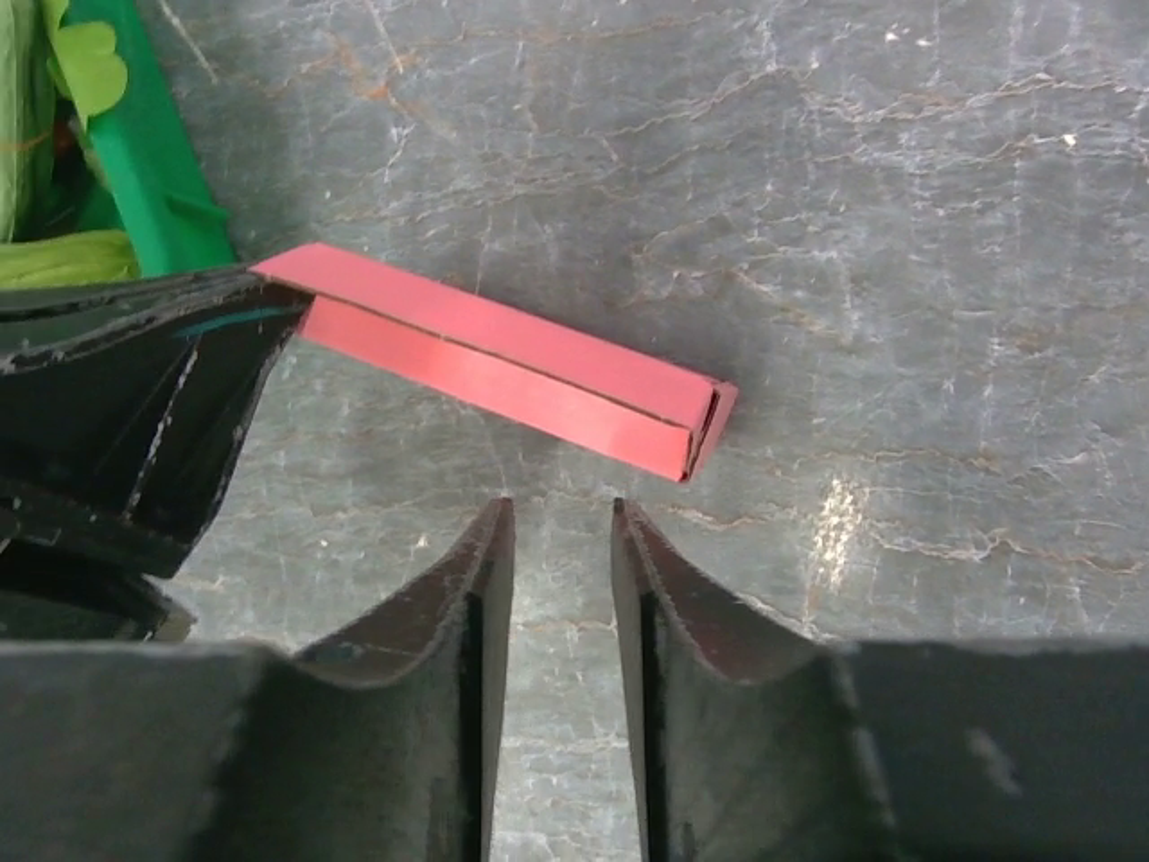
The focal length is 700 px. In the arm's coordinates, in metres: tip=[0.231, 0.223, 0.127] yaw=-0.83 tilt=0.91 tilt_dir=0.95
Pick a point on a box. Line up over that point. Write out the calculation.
Box: pixel (652, 413)
Where the gripper would land: (645, 481)
Error right in the picture ≈ 0.015 m
Error up in the picture ≈ 0.022 m
Picture right, in the arm's axes = (cos(yaw), sin(yaw)) = (cos(-0.83), sin(-0.83)) = (0.675, -0.738)
Picture up, in the arm's axes = (-sin(yaw), cos(yaw)) = (0.738, 0.675)
Move = error right * picture right + error up * picture up = 0.015 * (0.675, -0.738) + 0.022 * (0.738, 0.675) = (0.026, 0.004) m
Target = tip + move = (0.231, 0.223) + (0.026, 0.004) = (0.257, 0.227) m
Length of the move = sqrt(0.026^2 + 0.004^2) = 0.026 m
Already lined up (within 0.02 m)? 0.026 >= 0.02, so no
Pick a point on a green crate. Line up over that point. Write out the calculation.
Green crate: pixel (162, 202)
Where the gripper would land: (645, 481)
Error right in the picture ≈ -0.162 m
Error up in the picture ≈ 0.101 m
Picture right, in the arm's axes = (cos(yaw), sin(yaw)) = (cos(-0.83), sin(-0.83)) = (0.675, -0.738)
Picture up, in the arm's axes = (-sin(yaw), cos(yaw)) = (0.738, 0.675)
Move = error right * picture right + error up * picture up = -0.162 * (0.675, -0.738) + 0.101 * (0.738, 0.675) = (-0.035, 0.188) m
Target = tip + move = (0.231, 0.223) + (-0.035, 0.188) = (0.196, 0.411) m
Length of the move = sqrt((-0.035)^2 + 0.188^2) = 0.191 m
Already lined up (within 0.02 m)? 0.191 >= 0.02, so no
